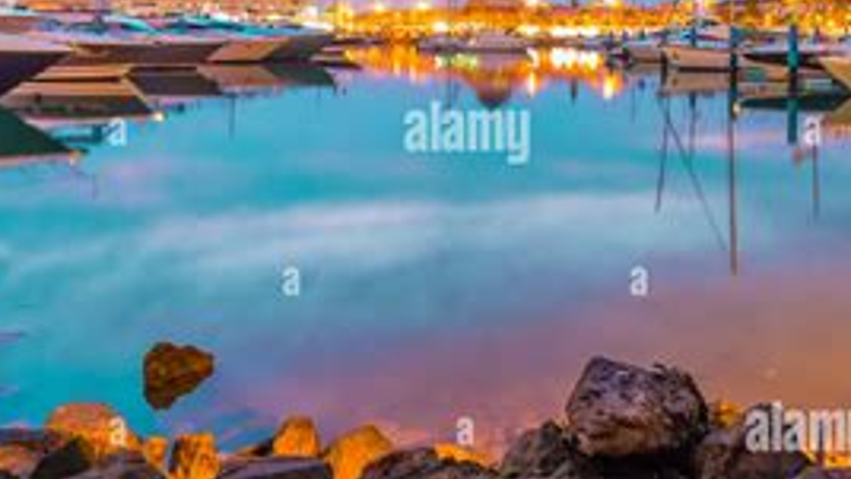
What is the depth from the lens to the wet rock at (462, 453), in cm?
781.6
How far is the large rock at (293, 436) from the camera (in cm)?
815.6
